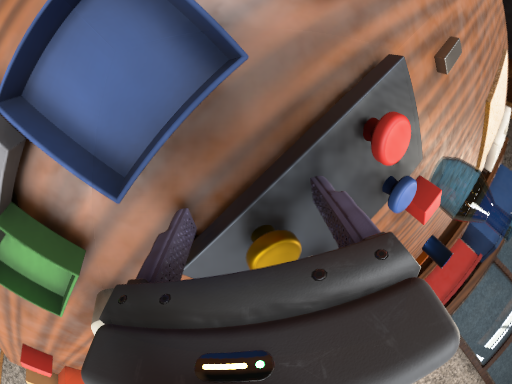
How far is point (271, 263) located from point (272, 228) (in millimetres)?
28

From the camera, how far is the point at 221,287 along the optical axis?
60mm

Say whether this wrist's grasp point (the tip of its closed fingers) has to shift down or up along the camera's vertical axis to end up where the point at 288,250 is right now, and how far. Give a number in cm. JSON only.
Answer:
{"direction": "down", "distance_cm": 3.0}

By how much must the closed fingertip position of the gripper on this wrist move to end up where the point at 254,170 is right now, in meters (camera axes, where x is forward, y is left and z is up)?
(0.007, -0.003, 0.026)

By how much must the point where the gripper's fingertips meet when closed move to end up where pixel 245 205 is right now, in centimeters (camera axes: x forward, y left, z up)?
(-1.0, 0.3, 0.0)

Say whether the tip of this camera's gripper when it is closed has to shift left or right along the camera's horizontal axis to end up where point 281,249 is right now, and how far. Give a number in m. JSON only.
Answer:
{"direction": "right", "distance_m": 0.021}

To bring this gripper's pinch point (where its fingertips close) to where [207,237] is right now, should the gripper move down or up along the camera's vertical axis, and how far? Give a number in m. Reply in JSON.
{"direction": "down", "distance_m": 0.025}

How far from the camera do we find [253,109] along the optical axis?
5.26 inches

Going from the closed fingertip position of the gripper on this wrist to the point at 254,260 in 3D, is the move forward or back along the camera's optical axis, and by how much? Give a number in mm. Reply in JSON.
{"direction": "back", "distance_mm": 24}

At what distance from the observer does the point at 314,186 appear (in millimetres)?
136

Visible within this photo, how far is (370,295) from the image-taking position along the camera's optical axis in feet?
0.146

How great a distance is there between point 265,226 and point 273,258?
0.027m

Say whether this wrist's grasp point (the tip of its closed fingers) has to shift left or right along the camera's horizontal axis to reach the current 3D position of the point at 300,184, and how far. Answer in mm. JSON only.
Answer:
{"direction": "right", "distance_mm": 36}

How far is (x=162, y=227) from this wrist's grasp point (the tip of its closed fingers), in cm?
7.5

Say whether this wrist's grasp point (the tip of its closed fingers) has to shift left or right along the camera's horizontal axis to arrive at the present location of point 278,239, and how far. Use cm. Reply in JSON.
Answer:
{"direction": "right", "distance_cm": 1.8}

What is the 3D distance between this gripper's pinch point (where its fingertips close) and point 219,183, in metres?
0.028

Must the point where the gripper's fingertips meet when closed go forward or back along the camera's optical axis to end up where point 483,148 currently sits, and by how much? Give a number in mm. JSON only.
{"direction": "forward", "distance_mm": 239}

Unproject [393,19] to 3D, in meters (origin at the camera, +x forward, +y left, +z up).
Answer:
(0.120, -0.132, 0.166)

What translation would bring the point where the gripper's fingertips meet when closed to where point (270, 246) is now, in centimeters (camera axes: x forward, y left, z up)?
(-2.6, -1.3, -2.5)

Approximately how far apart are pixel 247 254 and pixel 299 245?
0.117ft
